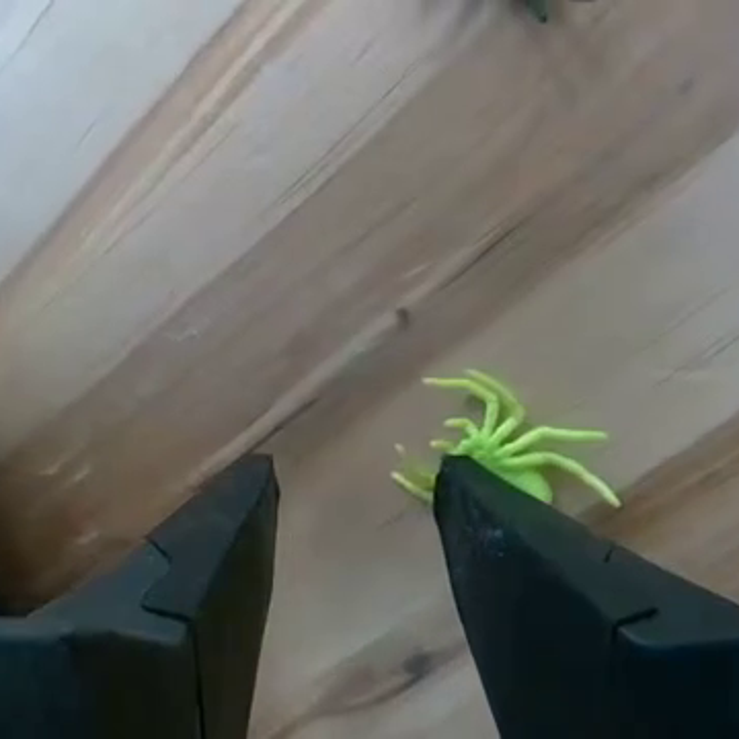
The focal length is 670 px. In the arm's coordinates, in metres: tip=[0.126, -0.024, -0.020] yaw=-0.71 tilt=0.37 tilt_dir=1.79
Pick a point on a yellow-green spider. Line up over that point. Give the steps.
Yellow-green spider: at (501, 444)
Where the gripper would land: (372, 491)
Gap right in the image: about 0.021 m
Gap up in the image: about 0.010 m
Image right, in the arm's axes = (cos(yaw), sin(yaw)) = (cos(-0.71), sin(-0.71)) = (0.758, -0.652)
Image up, in the arm's axes = (-sin(yaw), cos(yaw)) = (0.652, 0.758)
Move = gap right * image right + gap up * image up = 0.021 * (0.758, -0.652) + 0.010 * (0.652, 0.758) = (0.022, -0.006) m
Goal = tip + move = (0.126, -0.024) + (0.022, -0.006) = (0.148, -0.030) m
Distance to move = sqrt(0.022^2 + (-0.006)^2) = 0.023 m
Lined up before moving (within 0.02 m)? 0.023 >= 0.02, so no
